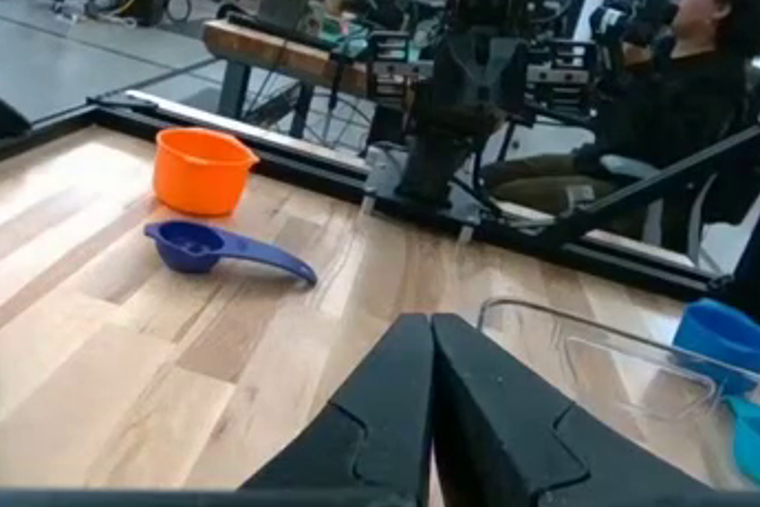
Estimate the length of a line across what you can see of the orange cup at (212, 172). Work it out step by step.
True span ~ 8.1 cm
Endpoints: (154, 167), (248, 176)
Span in pixels = sqrt((248 - 154)**2 + (176 - 167)**2) = 94 px
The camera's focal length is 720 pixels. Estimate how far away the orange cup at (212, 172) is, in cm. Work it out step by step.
Depth = focal length * true span / span in pixels = 720 * 8.1 / 94 = 62.0 cm
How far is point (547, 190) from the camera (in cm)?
219.2
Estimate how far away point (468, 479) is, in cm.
8.0
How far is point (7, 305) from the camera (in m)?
0.43
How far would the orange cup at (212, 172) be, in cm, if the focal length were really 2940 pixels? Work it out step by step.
Depth = focal length * true span / span in pixels = 2940 * 8.1 / 94 = 253.3 cm
